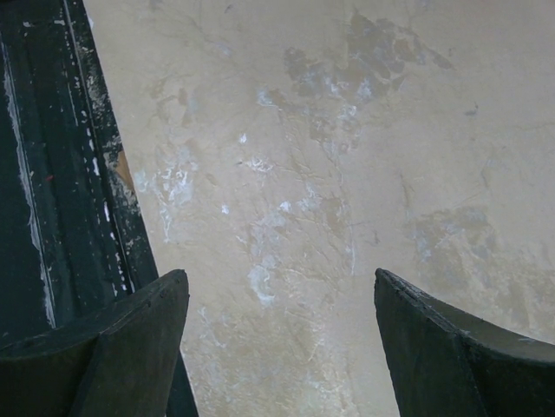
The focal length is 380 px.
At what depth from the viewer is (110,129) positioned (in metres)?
0.360

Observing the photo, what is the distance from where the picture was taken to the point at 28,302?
0.313 metres

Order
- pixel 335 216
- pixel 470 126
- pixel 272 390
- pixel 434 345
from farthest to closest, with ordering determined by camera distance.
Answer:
pixel 470 126
pixel 335 216
pixel 272 390
pixel 434 345

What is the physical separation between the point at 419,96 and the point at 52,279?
37.8cm

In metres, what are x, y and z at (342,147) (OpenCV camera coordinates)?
(0.061, -0.058, 0.357)

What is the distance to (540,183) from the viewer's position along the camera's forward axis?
13.84 inches

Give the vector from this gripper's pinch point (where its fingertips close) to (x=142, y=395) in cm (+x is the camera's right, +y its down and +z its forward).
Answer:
(-3.7, 2.1, -4.9)

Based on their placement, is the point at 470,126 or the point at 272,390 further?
the point at 470,126

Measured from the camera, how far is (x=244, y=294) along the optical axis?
1.047ft

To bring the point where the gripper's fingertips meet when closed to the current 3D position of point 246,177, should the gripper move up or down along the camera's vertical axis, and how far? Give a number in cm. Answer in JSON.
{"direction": "up", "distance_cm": 5.6}

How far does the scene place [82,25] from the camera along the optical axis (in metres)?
0.390

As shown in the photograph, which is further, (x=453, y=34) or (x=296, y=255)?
(x=453, y=34)

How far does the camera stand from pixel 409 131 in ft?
1.191

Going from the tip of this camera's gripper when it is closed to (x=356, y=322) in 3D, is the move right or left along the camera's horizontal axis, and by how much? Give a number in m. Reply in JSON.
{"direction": "right", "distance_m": 0.065}

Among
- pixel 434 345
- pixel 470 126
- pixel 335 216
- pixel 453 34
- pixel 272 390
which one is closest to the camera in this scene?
pixel 434 345

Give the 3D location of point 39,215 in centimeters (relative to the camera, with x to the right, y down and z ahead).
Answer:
(-21.0, 0.7, 33.5)

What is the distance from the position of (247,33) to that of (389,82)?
154 mm

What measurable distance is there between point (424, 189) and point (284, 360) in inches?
7.78

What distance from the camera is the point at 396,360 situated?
11.7cm

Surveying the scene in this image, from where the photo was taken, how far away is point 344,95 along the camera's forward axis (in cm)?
37.2

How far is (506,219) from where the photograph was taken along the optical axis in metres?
0.341

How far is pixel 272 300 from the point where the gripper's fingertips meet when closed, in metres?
0.178

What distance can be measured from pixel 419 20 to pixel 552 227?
249 millimetres

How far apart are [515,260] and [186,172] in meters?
0.309

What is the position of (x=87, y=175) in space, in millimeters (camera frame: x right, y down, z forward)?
(-174, -30, 347)

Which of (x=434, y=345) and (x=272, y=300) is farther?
(x=272, y=300)

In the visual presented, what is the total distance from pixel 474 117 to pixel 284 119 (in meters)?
0.190
